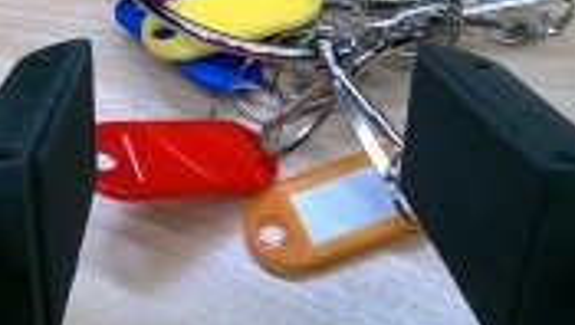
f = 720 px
| the spot at (326, 152) distance from lens | 17 cm. |
| the red tag near (182, 159) distance from lens | 15 cm. |
| the spot at (333, 205) distance from lens | 16 cm. |
| the spot at (73, 152) distance from lens | 9 cm. |
| the spot at (313, 24) distance from lens | 18 cm. |
